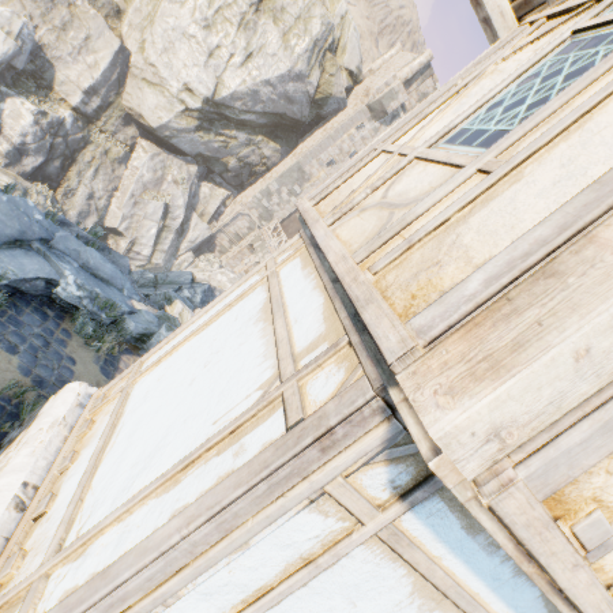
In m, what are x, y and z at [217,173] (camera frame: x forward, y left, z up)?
(33.97, 6.63, 10.14)

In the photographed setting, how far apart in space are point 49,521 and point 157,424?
3.16ft

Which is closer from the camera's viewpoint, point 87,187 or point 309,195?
point 309,195

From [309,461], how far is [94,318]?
672 centimetres

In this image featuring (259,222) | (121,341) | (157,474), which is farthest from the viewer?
(259,222)

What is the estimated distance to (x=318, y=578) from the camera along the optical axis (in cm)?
220

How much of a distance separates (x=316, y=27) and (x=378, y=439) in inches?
1337

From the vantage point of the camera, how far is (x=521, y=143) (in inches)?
89.6

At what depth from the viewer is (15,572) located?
291cm

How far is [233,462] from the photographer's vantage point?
86.8 inches

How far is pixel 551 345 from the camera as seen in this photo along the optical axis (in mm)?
1179

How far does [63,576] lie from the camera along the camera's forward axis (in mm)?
2481

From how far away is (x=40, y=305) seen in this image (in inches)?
273

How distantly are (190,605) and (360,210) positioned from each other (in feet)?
8.50

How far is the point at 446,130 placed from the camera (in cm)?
322

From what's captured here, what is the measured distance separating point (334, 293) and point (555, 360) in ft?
5.60

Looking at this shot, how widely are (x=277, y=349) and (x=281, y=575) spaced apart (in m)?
1.22

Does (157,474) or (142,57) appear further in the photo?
(142,57)

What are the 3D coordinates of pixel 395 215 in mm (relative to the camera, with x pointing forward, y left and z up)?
(2683, -567, 567)

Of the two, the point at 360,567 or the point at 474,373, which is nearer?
the point at 474,373

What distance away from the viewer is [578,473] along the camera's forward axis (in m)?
1.26

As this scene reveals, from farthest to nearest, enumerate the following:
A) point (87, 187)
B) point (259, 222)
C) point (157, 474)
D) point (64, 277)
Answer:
point (259, 222), point (87, 187), point (64, 277), point (157, 474)

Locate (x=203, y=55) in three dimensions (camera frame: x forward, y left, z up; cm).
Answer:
(2794, 629, 1574)
